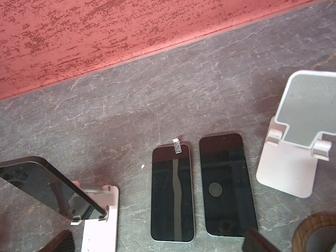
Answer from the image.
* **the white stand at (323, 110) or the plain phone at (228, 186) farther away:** The plain phone.
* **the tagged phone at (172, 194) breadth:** 7 centimeters.
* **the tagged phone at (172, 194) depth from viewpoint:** 29 centimeters.
